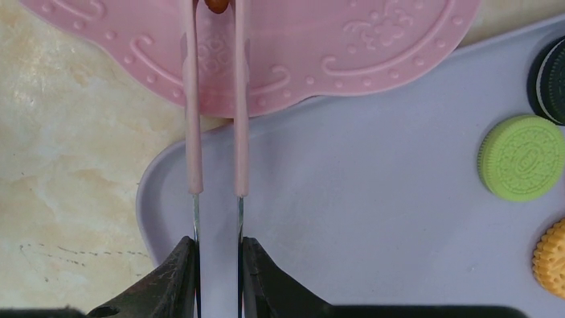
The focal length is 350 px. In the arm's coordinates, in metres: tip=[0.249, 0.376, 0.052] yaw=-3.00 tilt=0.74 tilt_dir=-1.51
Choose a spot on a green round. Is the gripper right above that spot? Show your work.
Green round: pixel (523, 149)
Spot straight below the gripper: (218, 226)
Offset right in the image: about 0.156 m
Offset up in the image: about 0.041 m
Image right, in the arm's axes = (cos(yaw), sin(yaw)) = (cos(-3.00), sin(-3.00)) = (-0.990, -0.141)
Image up, in the arm's axes = (-sin(yaw), cos(yaw)) = (0.141, -0.990)
Move = offset right * image right + offset up * image up = 0.156 * (-0.990, -0.141) + 0.041 * (0.141, -0.990) = (-0.149, -0.063) m
Target = tip + move = (0.249, 0.376) + (-0.149, -0.063) = (0.100, 0.313) m
Length of the move = sqrt((-0.149)^2 + (-0.063)^2) = 0.162 m
Lined up (within 0.02 m)? 0.162 >= 0.02, so no
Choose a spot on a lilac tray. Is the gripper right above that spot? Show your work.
Lilac tray: pixel (377, 219)
Spot straight below the gripper: (218, 226)
Offset right in the image: about 0.085 m
Offset up in the image: about 0.003 m
Image right, in the arm's axes = (cos(yaw), sin(yaw)) = (cos(-3.00), sin(-3.00)) = (-0.990, -0.141)
Image up, in the arm's axes = (-sin(yaw), cos(yaw)) = (0.141, -0.990)
Move = offset right * image right + offset up * image up = 0.085 * (-0.990, -0.141) + 0.003 * (0.141, -0.990) = (-0.084, -0.015) m
Target = tip + move = (0.249, 0.376) + (-0.084, -0.015) = (0.165, 0.361) m
Length of the move = sqrt((-0.084)^2 + (-0.015)^2) = 0.085 m
Lined up (within 0.02 m)? 0.085 >= 0.02, so no
